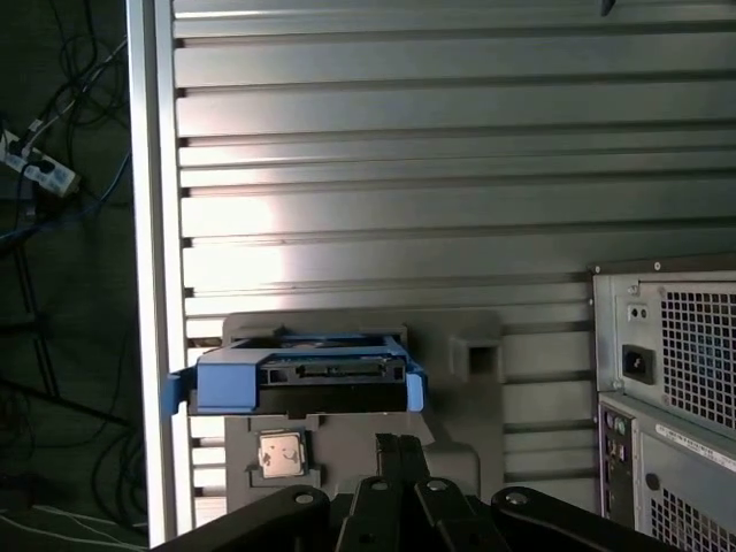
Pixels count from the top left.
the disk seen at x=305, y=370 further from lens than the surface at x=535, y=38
no

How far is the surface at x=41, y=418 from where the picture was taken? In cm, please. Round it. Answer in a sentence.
The estimated depth of the surface at x=41, y=418 from the camera is 118 cm.

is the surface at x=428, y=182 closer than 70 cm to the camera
yes

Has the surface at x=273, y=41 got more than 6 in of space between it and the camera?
yes

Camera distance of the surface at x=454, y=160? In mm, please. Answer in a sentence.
Seen from the camera, the surface at x=454, y=160 lies at a depth of 363 mm.

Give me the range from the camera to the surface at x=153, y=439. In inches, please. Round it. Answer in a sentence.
In this image, the depth of the surface at x=153, y=439 is roughly 14 in.

